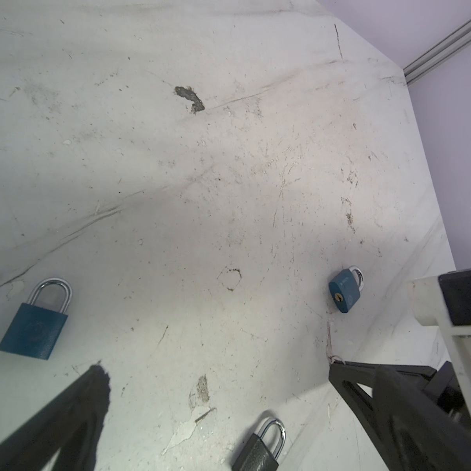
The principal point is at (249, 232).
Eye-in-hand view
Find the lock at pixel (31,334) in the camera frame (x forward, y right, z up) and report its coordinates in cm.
(14.9, -11.9, -5.4)
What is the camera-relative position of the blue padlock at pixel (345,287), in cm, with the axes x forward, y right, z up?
(30.9, 11.9, -6.0)
